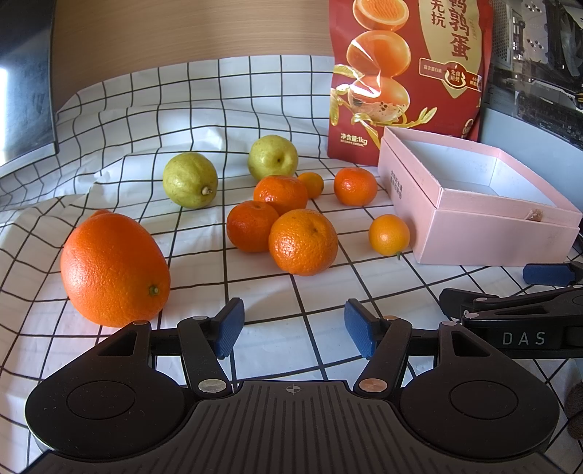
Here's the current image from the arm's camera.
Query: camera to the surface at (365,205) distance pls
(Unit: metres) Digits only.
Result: 0.275
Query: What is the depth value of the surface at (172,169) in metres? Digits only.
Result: 0.246
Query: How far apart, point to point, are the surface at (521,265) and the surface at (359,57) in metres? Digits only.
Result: 0.316
